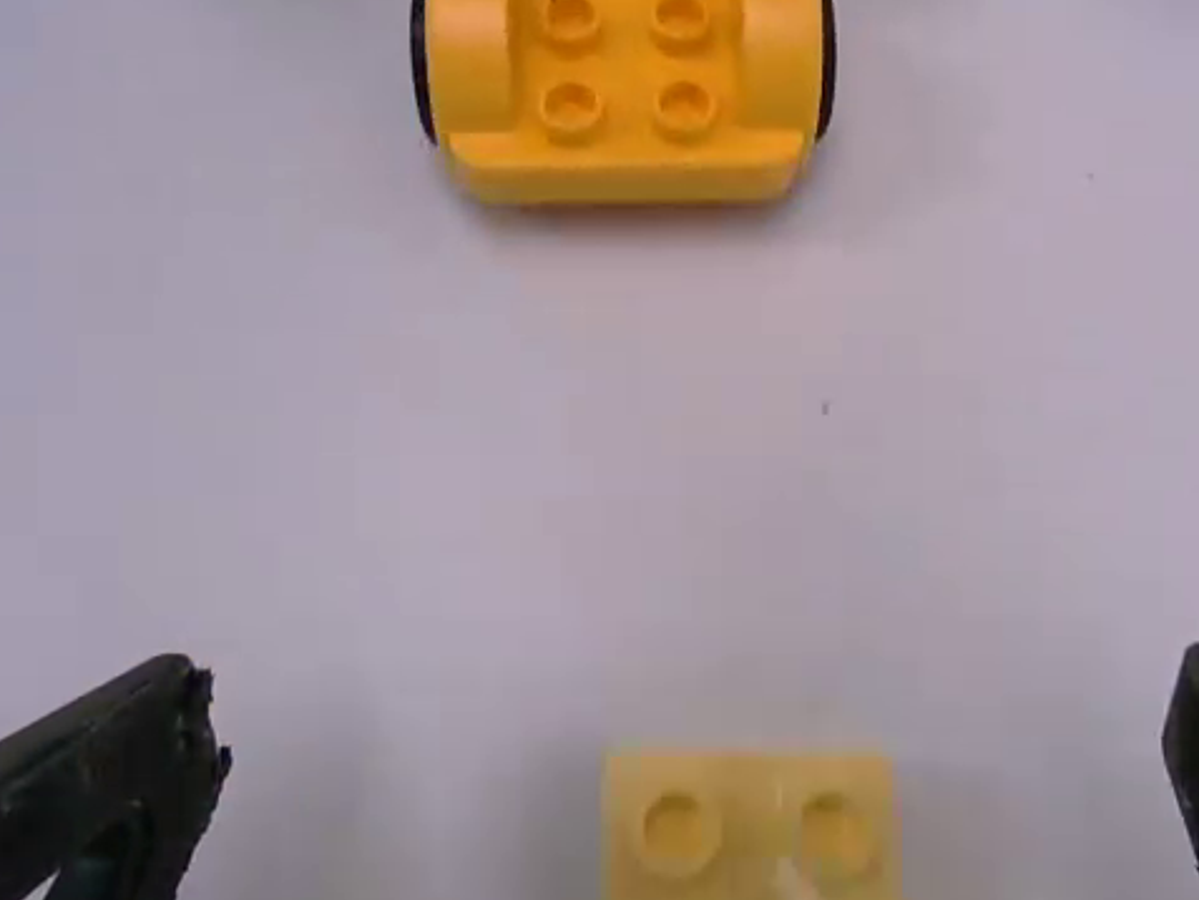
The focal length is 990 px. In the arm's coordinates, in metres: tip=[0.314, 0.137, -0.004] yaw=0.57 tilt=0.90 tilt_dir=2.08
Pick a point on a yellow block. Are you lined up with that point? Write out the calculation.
Yellow block: at (750, 838)
Spot straight below the gripper: (675, 734)
Gap right in the image ≈ 0.007 m
Gap up in the image ≈ -0.012 m
Image right, in the arm's axes = (cos(yaw), sin(yaw)) = (cos(0.57), sin(0.57)) = (0.842, 0.540)
Image up, in the arm's axes = (-sin(yaw), cos(yaw)) = (-0.540, 0.842)
Move = gap right · image right + gap up · image up = 0.007 · (0.842, 0.540) + (-0.012) · (-0.540, 0.842) = (0.012, -0.006) m
New position = tip + move = (0.314, 0.137) + (0.012, -0.006) = (0.326, 0.131) m
Distance to move = √(0.012² + (-0.006)²) = 0.013 m
Lined up (within 0.02 m)? 0.013 < 0.02, so yes
